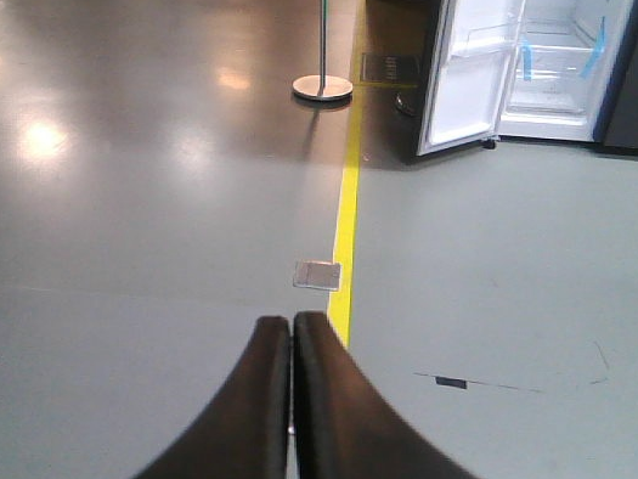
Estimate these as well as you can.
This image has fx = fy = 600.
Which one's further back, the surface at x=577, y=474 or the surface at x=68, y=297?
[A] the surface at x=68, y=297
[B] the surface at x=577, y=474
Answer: [A] the surface at x=68, y=297
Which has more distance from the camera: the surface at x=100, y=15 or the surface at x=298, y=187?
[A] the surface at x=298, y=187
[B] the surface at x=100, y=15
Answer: [B] the surface at x=100, y=15
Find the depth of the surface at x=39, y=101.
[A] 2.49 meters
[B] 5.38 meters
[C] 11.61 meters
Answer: [A] 2.49 meters
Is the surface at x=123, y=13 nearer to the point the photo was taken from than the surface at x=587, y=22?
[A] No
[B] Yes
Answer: [A] No
